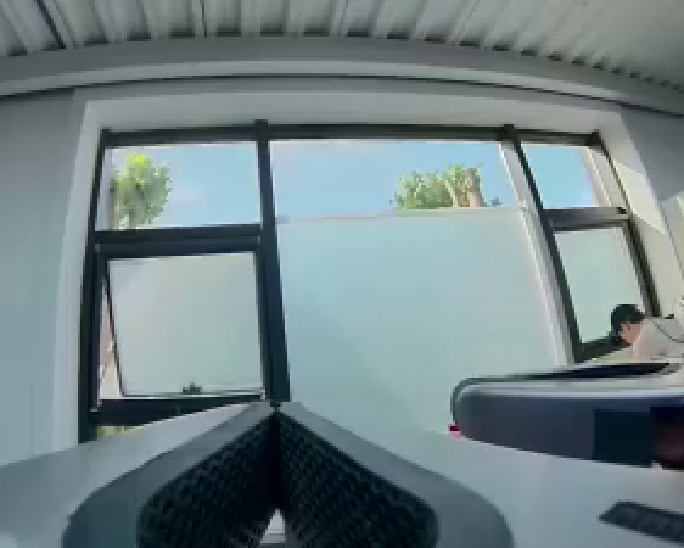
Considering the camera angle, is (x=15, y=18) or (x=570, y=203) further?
(x=570, y=203)

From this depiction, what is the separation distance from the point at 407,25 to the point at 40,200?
6.853ft

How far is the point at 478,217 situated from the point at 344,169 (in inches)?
34.26

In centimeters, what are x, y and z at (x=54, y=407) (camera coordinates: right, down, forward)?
(-108.0, 56.5, 113.6)

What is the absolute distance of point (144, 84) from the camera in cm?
154.6

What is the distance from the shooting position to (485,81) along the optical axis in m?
2.012

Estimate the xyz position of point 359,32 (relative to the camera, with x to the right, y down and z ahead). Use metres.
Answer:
(0.137, -1.301, 1.765)

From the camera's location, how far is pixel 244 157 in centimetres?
197.9

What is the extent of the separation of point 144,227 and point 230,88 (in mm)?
867

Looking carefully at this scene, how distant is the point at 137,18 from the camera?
136.9cm

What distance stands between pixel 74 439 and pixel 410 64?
2475mm

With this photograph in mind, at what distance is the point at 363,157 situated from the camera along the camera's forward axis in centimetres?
213.8

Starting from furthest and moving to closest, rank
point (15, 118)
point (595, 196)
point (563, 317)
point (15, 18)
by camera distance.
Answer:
point (595, 196), point (563, 317), point (15, 118), point (15, 18)

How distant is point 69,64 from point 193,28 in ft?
2.253

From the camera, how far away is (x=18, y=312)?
3.816 ft

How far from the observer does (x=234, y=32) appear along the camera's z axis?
1.613 metres

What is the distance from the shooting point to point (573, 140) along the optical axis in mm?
2535

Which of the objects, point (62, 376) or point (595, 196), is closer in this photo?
point (62, 376)

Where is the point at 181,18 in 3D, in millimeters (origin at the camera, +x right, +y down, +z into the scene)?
(-764, -1279, 1443)

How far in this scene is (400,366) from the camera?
6.207ft

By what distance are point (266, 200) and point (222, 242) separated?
31.1 centimetres

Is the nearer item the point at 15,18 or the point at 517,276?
the point at 15,18

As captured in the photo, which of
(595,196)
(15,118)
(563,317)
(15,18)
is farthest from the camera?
(595,196)
